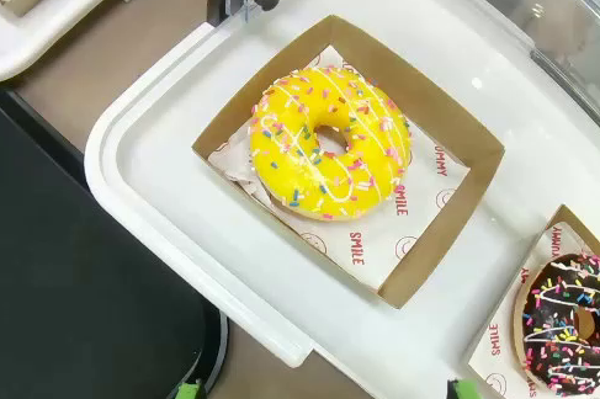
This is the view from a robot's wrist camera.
To grasp the yellow donut at [322, 184], the gripper must open about 91 mm.
